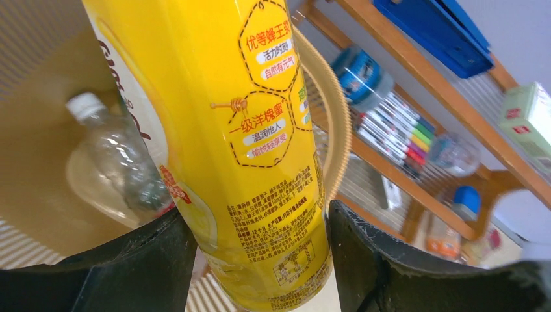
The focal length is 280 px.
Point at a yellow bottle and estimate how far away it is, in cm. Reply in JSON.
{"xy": [203, 61], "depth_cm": 7.1}
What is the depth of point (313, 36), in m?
0.411
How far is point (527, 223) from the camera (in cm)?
77.0
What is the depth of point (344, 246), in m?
0.109
